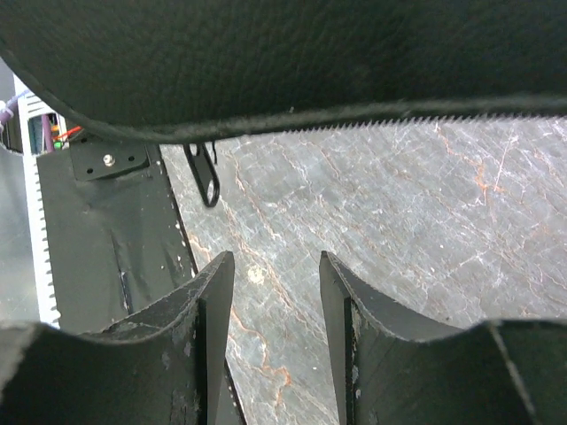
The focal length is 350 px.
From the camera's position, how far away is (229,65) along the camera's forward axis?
0.212ft

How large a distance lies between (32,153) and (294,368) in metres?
0.335

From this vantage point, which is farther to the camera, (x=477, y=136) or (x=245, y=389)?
(x=477, y=136)

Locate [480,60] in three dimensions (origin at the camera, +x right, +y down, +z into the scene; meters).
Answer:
(0.033, -0.026, 0.058)

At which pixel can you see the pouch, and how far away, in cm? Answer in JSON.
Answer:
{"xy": [283, 62], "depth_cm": 6.3}

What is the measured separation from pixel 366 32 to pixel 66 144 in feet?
1.254

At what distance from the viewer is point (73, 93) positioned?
7.4 cm

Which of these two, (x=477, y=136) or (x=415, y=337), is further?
(x=477, y=136)

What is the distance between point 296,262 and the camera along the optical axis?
0.314 metres

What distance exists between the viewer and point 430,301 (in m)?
0.303

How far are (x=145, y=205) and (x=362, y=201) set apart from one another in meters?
0.211

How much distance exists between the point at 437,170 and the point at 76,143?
0.376 metres

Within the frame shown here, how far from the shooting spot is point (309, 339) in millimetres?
285

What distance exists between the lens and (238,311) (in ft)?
0.963

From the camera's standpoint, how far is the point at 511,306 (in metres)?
0.303

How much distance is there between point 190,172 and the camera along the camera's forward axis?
35.1 cm

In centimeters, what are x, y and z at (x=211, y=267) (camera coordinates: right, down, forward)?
(-2.6, 2.0, 12.8)

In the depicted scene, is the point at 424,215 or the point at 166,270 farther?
the point at 424,215
